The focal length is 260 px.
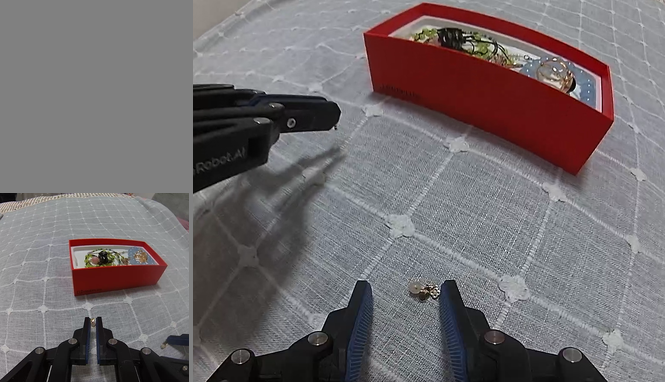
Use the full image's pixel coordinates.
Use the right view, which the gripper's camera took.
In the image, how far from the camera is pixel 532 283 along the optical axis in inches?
4.95

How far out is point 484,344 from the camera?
0.232ft

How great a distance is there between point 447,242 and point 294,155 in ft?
0.42

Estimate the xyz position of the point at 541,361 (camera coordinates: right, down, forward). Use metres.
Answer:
(0.037, 0.053, 0.065)

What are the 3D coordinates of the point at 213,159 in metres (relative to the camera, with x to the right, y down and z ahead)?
(-0.071, -0.013, 0.065)

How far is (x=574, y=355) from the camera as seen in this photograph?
0.06 metres

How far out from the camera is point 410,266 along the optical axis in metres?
0.13

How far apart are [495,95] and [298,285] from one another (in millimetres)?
165

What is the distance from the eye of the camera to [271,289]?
12.1 centimetres

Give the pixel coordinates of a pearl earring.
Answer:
(424,289)

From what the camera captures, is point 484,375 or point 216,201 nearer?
point 484,375

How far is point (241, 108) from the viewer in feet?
0.29

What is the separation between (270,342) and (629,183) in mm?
269

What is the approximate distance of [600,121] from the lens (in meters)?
0.13

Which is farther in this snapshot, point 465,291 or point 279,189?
point 279,189

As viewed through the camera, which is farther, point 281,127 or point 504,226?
point 504,226

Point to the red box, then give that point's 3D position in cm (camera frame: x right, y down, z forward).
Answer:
(484,104), at (3.8, -6.0, 17.0)

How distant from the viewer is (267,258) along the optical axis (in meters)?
0.13

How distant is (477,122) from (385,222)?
0.10m
